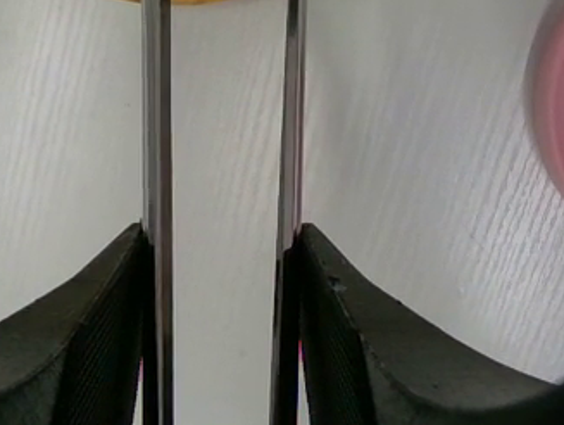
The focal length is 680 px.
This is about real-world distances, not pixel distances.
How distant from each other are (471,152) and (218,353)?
13.3 cm

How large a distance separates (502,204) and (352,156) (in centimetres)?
5.8

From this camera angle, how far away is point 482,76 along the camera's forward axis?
0.248 m

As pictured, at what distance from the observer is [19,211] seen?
0.296 metres

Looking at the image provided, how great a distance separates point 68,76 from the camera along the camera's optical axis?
277 mm

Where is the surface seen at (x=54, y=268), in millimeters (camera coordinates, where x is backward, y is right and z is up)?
(-300, -102, -25)

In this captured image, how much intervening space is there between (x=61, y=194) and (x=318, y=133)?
0.116m

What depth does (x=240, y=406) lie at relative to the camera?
0.298 m

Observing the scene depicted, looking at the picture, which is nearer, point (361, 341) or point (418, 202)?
point (361, 341)

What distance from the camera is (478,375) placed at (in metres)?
0.075

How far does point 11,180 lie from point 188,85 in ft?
0.309

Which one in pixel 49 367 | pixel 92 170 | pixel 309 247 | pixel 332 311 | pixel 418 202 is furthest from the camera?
pixel 92 170

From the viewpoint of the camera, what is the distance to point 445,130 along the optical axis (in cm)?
25.5

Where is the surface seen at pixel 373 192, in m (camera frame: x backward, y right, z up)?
(-0.266, 0.035, 0.008)

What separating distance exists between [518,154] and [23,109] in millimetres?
202

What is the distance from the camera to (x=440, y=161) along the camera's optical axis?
0.258m

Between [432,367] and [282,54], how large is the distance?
0.646ft

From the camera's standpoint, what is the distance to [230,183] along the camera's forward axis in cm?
27.5

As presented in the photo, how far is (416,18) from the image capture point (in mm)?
247

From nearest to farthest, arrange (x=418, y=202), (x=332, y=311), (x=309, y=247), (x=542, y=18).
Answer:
(x=332, y=311) → (x=309, y=247) → (x=542, y=18) → (x=418, y=202)

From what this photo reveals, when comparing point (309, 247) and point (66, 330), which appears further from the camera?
point (309, 247)

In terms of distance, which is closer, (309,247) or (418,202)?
(309,247)

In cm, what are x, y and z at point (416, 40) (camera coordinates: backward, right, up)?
(-24.9, 5.0, 6.4)
